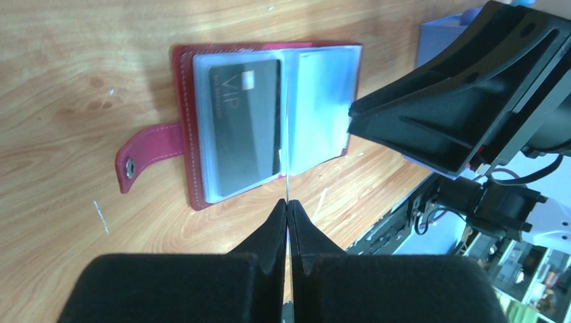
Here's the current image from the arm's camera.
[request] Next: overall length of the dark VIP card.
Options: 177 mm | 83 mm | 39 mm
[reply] 83 mm
